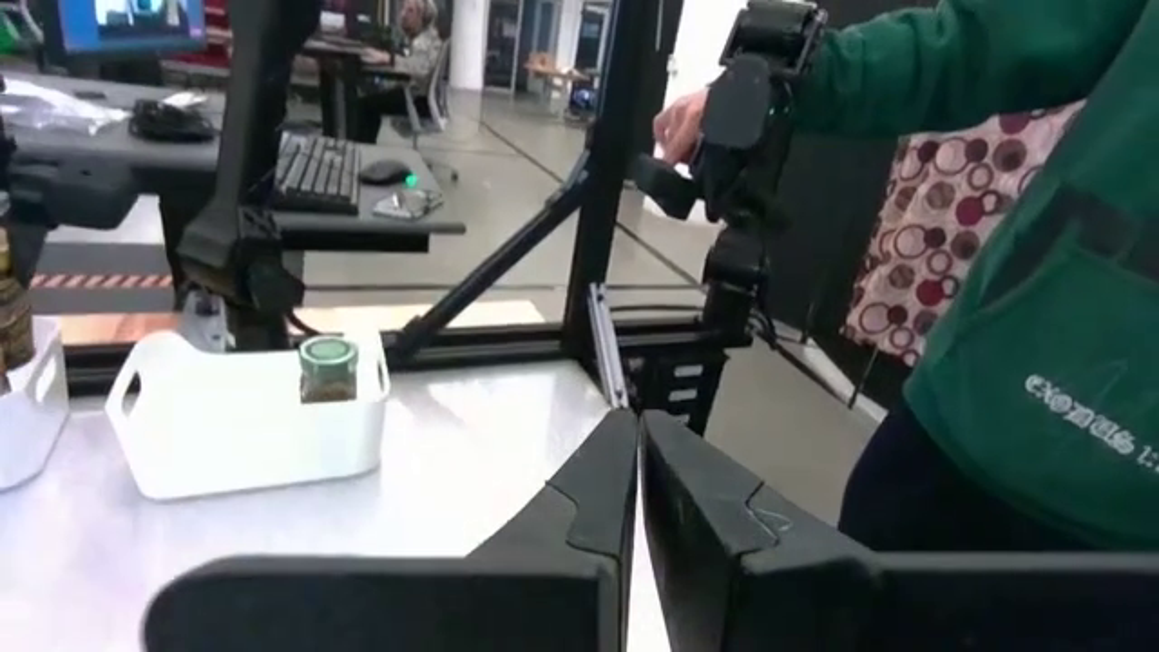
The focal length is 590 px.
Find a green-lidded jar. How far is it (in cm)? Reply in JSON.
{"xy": [328, 352], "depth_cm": 46.5}
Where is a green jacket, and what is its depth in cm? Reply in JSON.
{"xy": [1024, 57], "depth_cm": 45.3}
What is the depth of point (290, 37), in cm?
50.0
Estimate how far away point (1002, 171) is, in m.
1.82
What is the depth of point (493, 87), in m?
4.91
